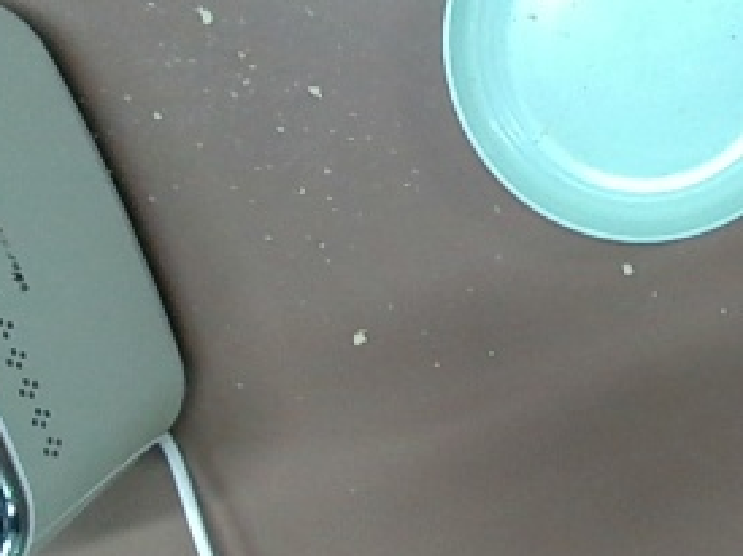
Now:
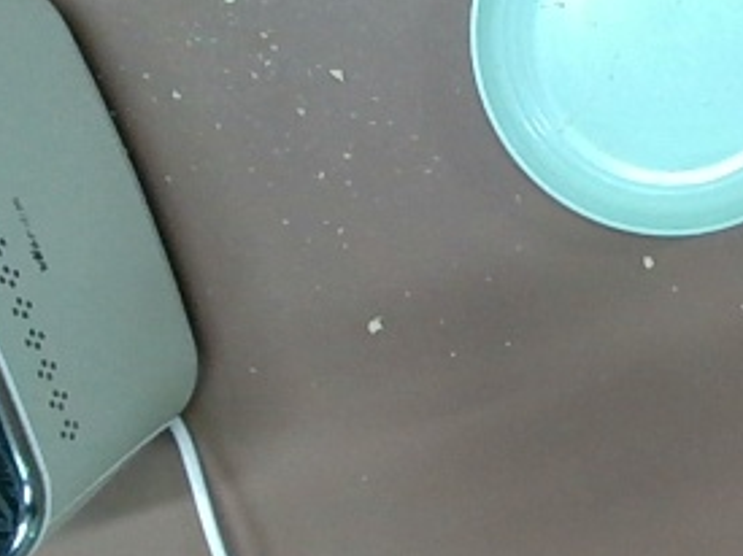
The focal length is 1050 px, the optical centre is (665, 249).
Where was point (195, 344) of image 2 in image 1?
[182, 360]
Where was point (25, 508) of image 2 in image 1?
[9, 525]
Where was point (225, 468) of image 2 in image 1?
[215, 481]
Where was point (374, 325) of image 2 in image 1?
[358, 337]
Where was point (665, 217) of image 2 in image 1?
[643, 224]
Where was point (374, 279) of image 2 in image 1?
[357, 292]
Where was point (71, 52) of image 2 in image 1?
[52, 76]
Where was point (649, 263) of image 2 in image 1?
[629, 269]
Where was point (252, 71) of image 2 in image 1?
[231, 90]
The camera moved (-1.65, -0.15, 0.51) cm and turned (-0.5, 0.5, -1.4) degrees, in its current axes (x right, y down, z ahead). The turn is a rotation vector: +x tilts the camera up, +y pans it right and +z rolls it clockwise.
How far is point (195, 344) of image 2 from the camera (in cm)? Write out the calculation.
Same point in image 1: (182, 360)
Lens distortion: small
With the camera's turn undone = (182, 360) rotated by (0.5, -0.5, 1.4) degrees = (169, 339)
Shift in x = 169 - 195 = -26 px
Pixels from centre = 169 - 665 = -496 px
Depth = (focal length * move right - pixels from centre * move ahead) / shift = (1050 * (-1.65) - (-496) * 0.51) / (-26) = (-1732.5 - (-252.96)) / (-26) = -1479.54 / (-26) = 56.9 cm
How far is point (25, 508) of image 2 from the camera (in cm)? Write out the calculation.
Same point in image 1: (9, 525)
Lens distortion: too large to triangulate
Estimated depth ~ 39.4 cm
